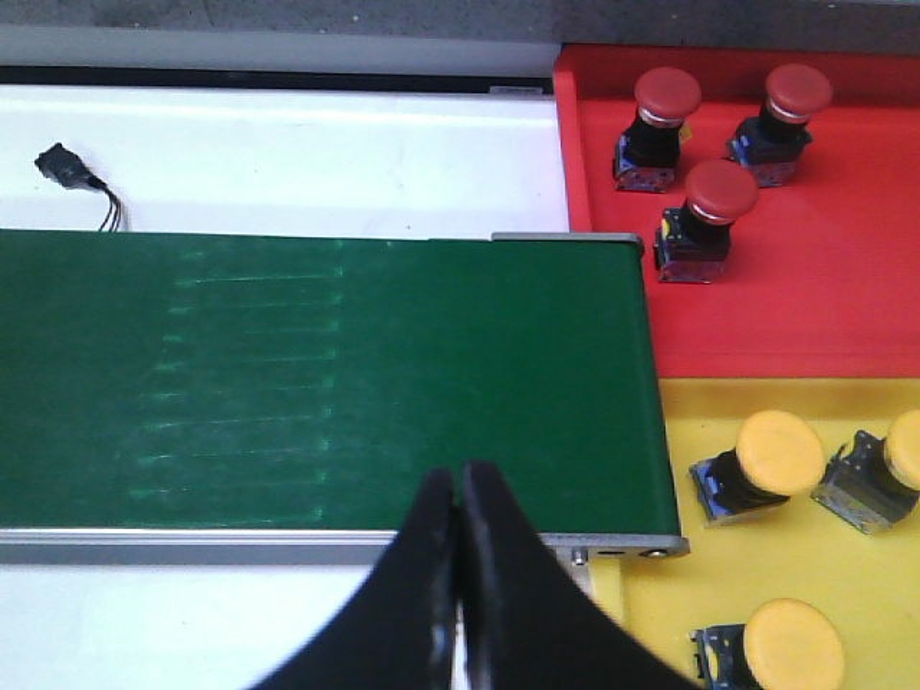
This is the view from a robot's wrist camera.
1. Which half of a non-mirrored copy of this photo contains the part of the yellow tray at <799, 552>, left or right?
right
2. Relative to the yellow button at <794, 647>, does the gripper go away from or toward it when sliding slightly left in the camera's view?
away from
